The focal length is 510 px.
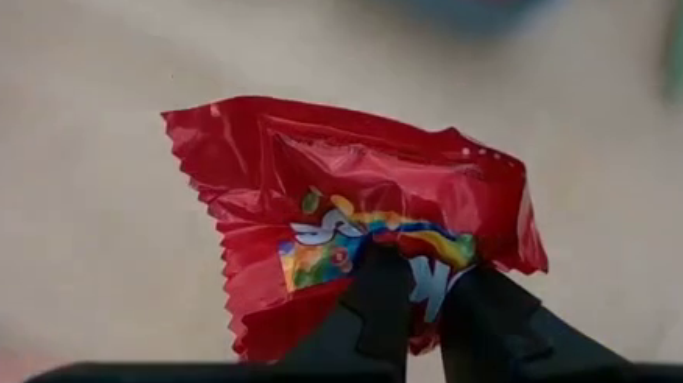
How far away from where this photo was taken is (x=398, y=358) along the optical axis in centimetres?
6.0

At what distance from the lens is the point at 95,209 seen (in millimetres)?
292

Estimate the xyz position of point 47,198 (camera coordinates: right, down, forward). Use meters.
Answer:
(-0.165, 0.004, 0.295)

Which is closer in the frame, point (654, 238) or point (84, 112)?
point (654, 238)

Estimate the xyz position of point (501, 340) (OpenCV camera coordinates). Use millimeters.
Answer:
(20, 19, 64)

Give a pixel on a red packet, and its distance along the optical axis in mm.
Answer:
(359,223), 103 mm

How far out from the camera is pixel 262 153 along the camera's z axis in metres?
0.114

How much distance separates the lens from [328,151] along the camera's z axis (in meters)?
0.108

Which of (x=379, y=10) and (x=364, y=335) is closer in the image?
(x=364, y=335)

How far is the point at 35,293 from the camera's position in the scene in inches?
11.36

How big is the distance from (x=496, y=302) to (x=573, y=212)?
0.225 metres

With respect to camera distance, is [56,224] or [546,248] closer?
[546,248]

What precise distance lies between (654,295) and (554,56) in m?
0.144

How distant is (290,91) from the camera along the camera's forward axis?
0.293m

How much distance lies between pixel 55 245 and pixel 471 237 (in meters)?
0.269

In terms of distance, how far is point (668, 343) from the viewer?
0.855 feet

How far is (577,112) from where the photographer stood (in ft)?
0.919

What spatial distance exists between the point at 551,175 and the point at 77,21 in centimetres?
29.3
